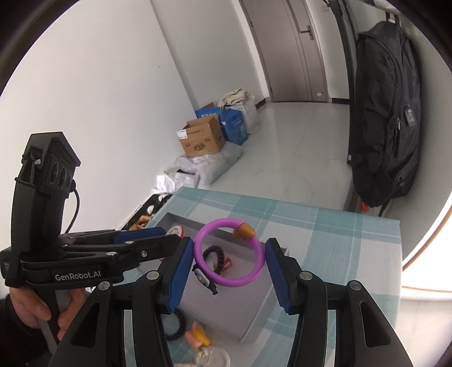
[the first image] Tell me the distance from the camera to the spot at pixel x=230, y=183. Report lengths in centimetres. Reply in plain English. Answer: The camera is separated from the spot at pixel x=230, y=183 by 106.9 cm.
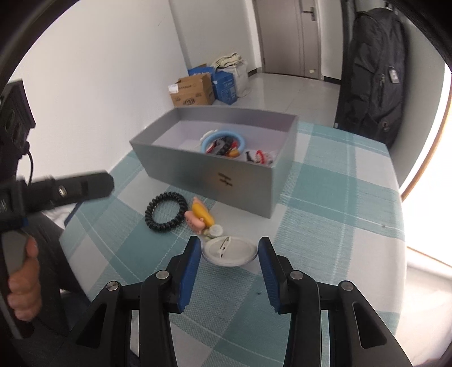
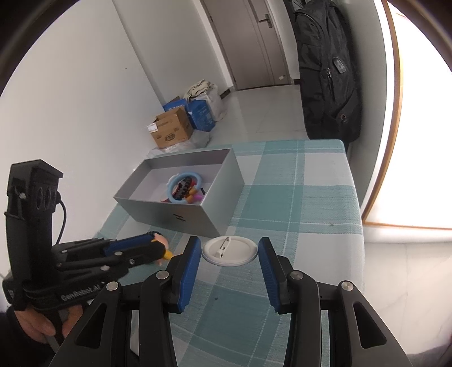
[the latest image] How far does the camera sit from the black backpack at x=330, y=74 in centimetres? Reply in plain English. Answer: Along the camera's viewing axis, the black backpack at x=330, y=74 is 26.7 cm out.
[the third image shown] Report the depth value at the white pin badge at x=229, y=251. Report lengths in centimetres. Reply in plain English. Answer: The distance from the camera to the white pin badge at x=229, y=251 is 12.0 cm.
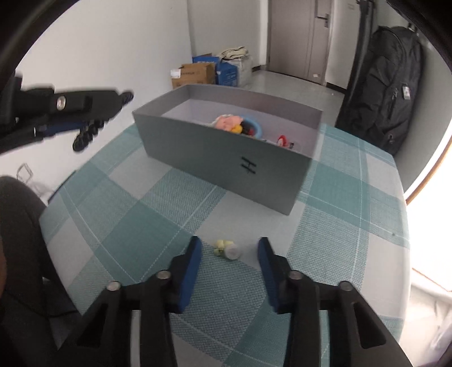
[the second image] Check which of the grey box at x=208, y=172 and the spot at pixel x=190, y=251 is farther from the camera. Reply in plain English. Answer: Depth comparison of the grey box at x=208, y=172 and the spot at pixel x=190, y=251: the farther is the grey box at x=208, y=172.
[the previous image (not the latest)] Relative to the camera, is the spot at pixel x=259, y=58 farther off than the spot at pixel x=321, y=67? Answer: Yes
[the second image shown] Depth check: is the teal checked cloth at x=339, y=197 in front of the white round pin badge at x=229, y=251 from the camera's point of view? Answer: No
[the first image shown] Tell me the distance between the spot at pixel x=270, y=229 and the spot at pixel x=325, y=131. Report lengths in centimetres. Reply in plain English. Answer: The Euclidean distance from the spot at pixel x=270, y=229 to the spot at pixel x=325, y=131 measures 138.5 cm.
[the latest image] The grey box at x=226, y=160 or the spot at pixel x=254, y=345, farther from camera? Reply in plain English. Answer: Looking at the grey box at x=226, y=160 and the spot at pixel x=254, y=345, the one further back is the grey box at x=226, y=160.
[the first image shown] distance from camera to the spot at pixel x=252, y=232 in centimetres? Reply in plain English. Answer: The distance between the lens and the spot at pixel x=252, y=232 is 11.7 cm.
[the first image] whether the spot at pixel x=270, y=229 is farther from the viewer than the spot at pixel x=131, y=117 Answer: No
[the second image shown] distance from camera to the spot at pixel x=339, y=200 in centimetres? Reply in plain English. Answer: The distance between the camera and the spot at pixel x=339, y=200 comes out to 15.9 cm.
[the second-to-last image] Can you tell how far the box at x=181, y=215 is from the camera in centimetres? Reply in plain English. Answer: From where the picture was taken, the box at x=181, y=215 is about 18.5 cm away.
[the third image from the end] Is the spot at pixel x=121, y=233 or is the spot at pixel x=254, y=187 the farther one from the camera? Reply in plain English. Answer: Between the spot at pixel x=121, y=233 and the spot at pixel x=254, y=187, the more distant from the lens is the spot at pixel x=121, y=233.
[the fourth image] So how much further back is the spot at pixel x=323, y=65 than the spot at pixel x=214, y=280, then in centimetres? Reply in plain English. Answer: Along the optical axis, the spot at pixel x=323, y=65 is offset behind the spot at pixel x=214, y=280 by 141.0 cm.
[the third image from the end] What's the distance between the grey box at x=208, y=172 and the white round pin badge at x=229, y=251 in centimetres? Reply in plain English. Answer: Measured in 3D, the distance from the grey box at x=208, y=172 to the white round pin badge at x=229, y=251 is 7.0 cm.
